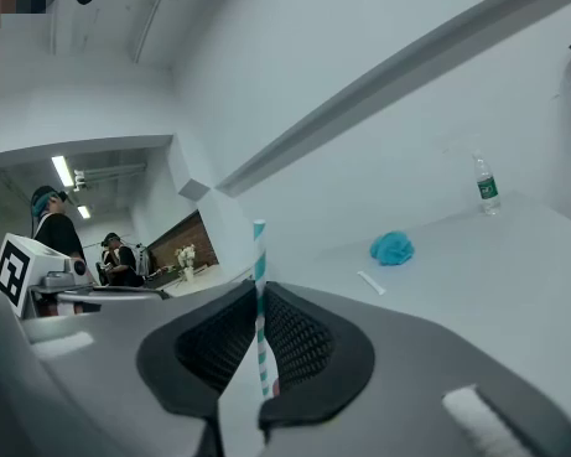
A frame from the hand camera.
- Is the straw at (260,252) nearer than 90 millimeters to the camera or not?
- No
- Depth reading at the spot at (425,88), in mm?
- About 629 millimeters
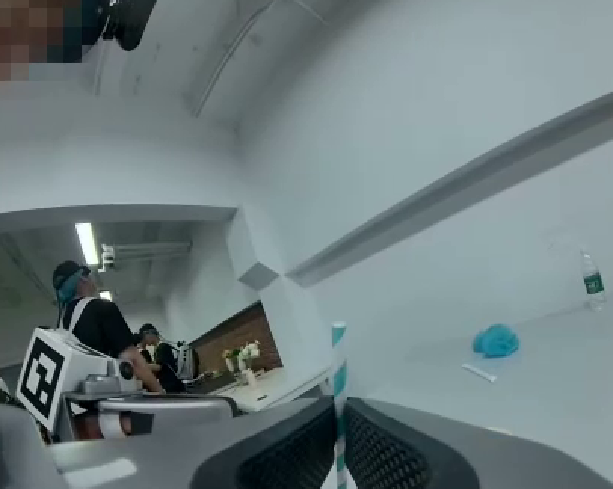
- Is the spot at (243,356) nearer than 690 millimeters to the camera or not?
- No
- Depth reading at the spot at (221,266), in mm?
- About 2743 millimeters
